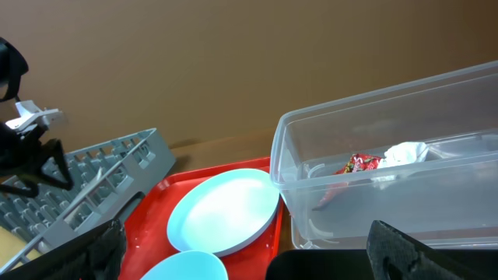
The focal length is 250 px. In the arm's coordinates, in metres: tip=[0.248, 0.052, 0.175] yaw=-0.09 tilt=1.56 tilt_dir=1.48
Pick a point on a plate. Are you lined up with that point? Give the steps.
Plate: pixel (223, 213)
Where the gripper would land if lowered straight down: below the image
Gap right in the image ≈ -0.102 m
Gap up in the image ≈ 0.241 m
Image right, in the arm's axes = (cos(yaw), sin(yaw)) = (cos(-0.09), sin(-0.09)) = (0.996, -0.090)
Image up, in the arm's axes = (-sin(yaw), cos(yaw)) = (0.090, 0.996)
Move = gap right × image right + gap up × image up = -0.102 × (0.996, -0.090) + 0.241 × (0.090, 0.996) = (-0.080, 0.249) m
Target = tip + move = (0.248, 0.052) + (-0.080, 0.249) = (0.168, 0.301) m
Distance to move = √((-0.080)² + 0.249²) = 0.262 m
Lined up (within 0.02 m)? 0.262 ≥ 0.02, so no
